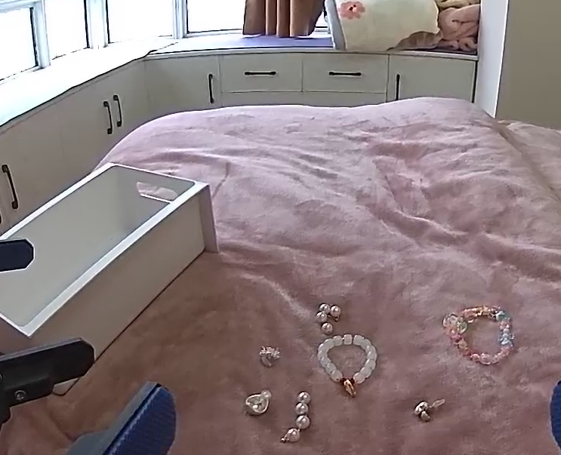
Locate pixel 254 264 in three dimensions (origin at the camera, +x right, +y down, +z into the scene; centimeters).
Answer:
(-3.2, 4.6, 58.0)

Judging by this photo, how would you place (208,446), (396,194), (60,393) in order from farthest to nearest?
(396,194) > (60,393) > (208,446)

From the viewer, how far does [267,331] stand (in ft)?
1.566

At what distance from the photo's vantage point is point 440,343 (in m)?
0.427

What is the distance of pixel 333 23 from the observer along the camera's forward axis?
1.721 m

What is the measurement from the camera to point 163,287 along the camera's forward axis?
0.551 metres

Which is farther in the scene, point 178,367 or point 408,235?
point 408,235

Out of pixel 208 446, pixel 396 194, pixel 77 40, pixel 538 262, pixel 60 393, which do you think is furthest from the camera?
pixel 77 40

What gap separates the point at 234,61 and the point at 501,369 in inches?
69.92

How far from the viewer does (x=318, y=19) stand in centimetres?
217.4

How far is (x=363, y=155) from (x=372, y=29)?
1112 mm

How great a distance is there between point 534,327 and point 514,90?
132.2cm

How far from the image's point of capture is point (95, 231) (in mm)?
627

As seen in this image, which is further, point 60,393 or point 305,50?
point 305,50

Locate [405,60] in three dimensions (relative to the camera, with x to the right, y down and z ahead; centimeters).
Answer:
(48.9, -69.1, 177.0)

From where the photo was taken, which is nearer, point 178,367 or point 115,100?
point 178,367

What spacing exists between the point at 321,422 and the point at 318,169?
50.3 centimetres

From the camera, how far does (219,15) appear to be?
241.0cm

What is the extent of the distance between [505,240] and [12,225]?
1228 millimetres

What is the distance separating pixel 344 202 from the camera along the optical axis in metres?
0.695

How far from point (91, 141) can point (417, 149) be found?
1.236 m

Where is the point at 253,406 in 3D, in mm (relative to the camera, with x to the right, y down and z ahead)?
(-28, 159, 395)

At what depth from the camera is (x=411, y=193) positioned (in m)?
0.684
